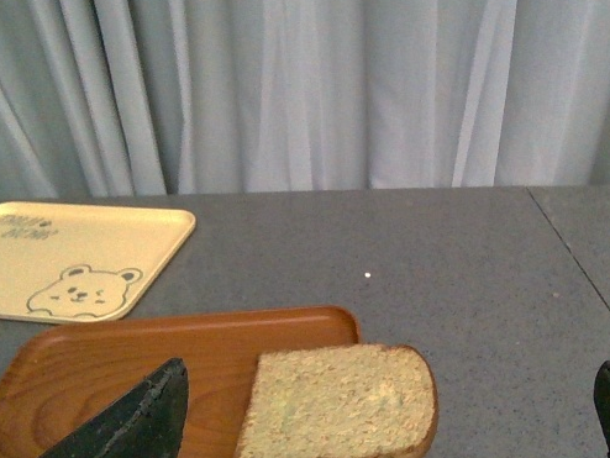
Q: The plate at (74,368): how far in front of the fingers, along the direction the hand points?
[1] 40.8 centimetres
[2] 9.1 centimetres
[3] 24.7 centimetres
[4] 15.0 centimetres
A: [3]
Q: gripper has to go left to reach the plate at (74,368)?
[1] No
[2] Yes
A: [2]
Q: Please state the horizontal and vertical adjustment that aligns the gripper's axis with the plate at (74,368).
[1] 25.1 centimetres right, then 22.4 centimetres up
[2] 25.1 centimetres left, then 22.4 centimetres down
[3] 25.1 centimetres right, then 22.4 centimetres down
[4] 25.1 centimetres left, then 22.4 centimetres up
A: [2]
